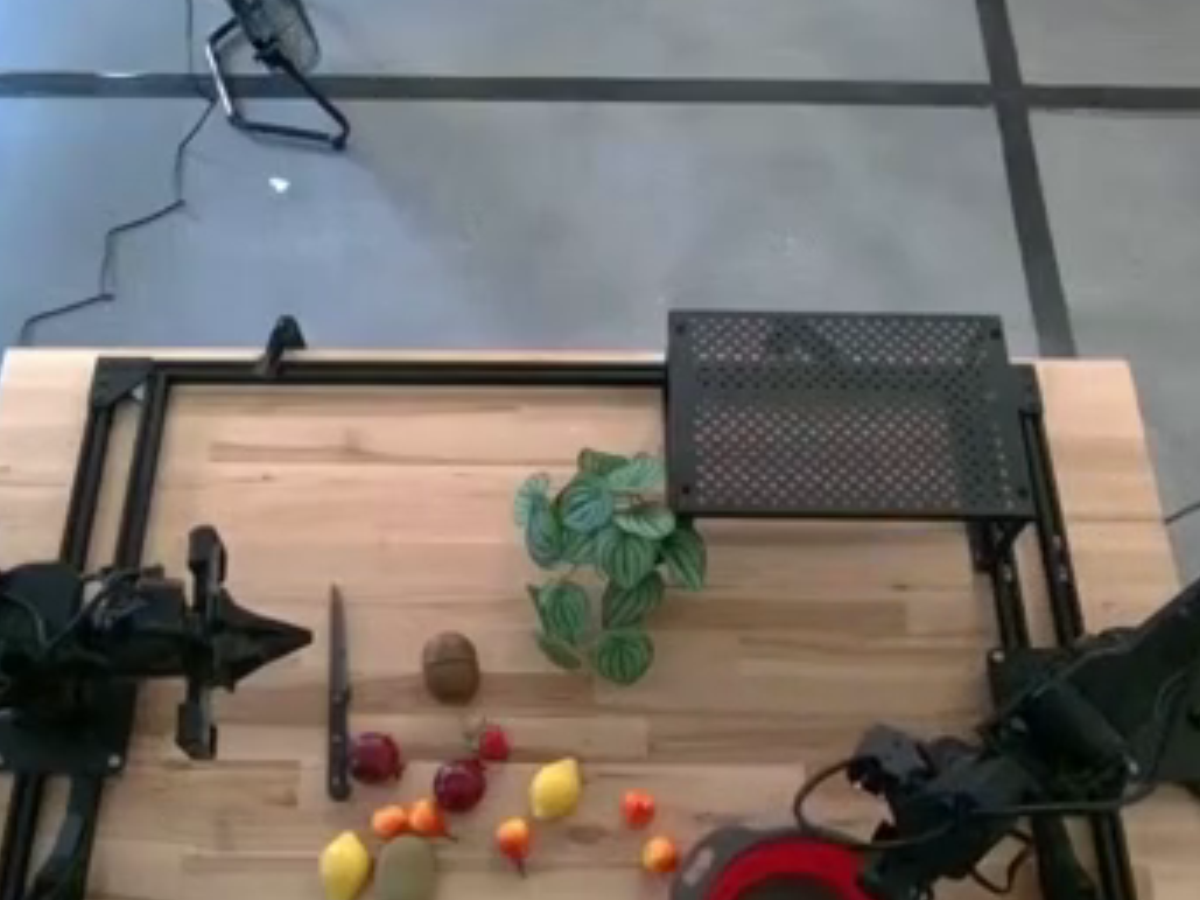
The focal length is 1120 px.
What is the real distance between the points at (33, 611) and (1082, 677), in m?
0.718
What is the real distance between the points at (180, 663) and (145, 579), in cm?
7.2
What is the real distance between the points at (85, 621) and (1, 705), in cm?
15.9
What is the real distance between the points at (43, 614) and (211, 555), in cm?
14.1
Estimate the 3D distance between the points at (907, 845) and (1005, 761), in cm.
13.8
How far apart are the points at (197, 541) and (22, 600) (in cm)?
14.5
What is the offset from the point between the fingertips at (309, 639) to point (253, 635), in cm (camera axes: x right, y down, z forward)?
-4.4, -0.3, -0.2
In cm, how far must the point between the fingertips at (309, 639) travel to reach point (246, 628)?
5.0
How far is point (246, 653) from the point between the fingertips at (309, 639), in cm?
5.1
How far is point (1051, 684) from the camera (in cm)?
73.7
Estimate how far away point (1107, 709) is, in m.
0.724
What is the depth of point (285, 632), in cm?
88.8
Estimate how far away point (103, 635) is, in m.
0.858
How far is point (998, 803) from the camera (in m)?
0.713
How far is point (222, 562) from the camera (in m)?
0.945
